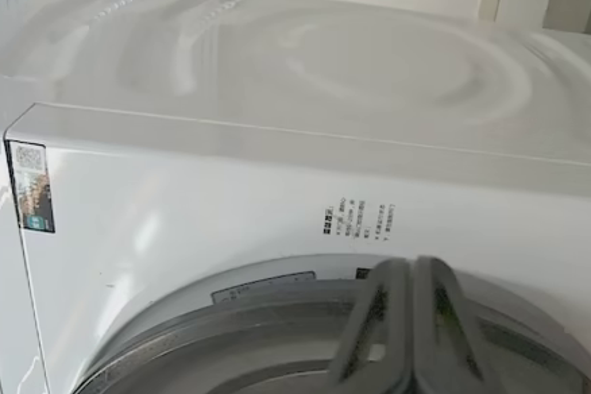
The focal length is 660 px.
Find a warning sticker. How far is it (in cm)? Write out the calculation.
Pixel: (358, 220)
Opposite edges: (324, 214), (393, 223)
Apparent span = sqrt((393 - 324)^2 + (223 - 214)^2) = 70 px
True span ≈ 4.7 cm
Depth = focal length * true span / apparent span = 660 * 4.7 / 70 = 44.3 cm
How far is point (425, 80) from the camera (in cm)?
59.1
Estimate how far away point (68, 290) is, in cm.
47.6
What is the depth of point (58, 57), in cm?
51.0
